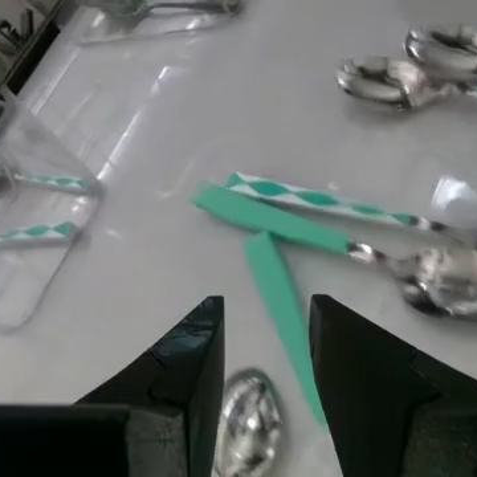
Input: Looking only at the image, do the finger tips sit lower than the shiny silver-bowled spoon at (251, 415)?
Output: No.
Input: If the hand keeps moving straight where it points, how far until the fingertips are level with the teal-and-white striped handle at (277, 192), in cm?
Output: 16.6 cm or so.
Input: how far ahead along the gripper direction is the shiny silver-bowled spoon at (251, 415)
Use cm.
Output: The shiny silver-bowled spoon at (251, 415): 7.8 cm.
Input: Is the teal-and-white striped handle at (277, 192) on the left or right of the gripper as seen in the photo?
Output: Easy: right.
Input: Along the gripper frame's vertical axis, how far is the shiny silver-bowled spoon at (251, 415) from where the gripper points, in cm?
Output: Approximately 10.2 cm down.
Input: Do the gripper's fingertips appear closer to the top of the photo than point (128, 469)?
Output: Yes.
